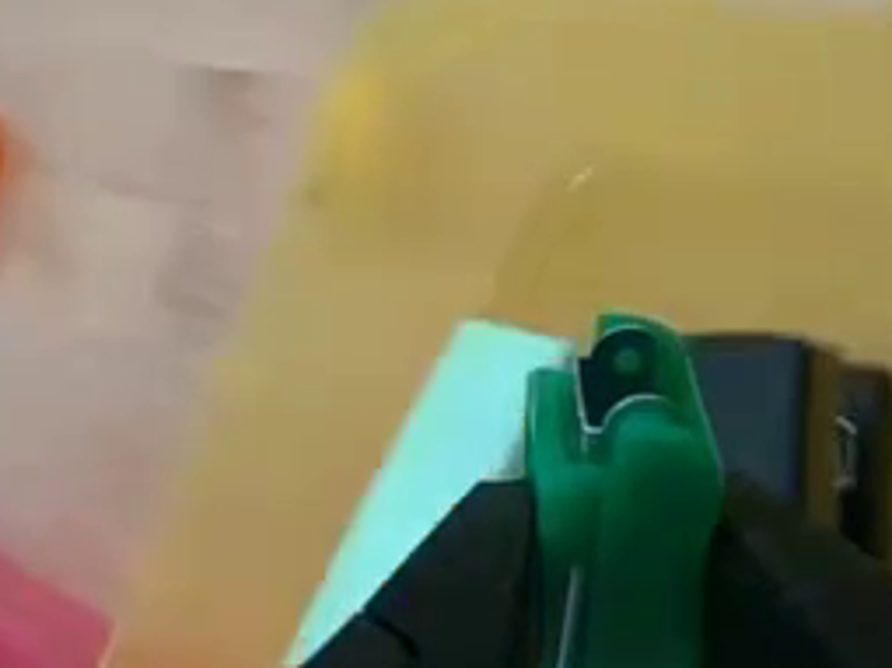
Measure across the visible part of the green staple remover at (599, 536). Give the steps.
True span ≈ 1.4 cm
Opposite edges: (539, 539), (710, 532)
Span in pixels = √((710 - 539)² + (539 - 532)²) = 171 px
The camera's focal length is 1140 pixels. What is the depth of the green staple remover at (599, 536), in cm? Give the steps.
Depth = focal length × true span / span in pixels = 1140 × 1.4 / 171 = 9.3 cm
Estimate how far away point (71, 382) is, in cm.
34.8
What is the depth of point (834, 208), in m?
0.240
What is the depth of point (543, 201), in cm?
27.9
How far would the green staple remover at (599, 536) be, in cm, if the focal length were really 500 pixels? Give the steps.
Depth = focal length × true span / span in pixels = 500 × 1.4 / 171 = 4.1 cm
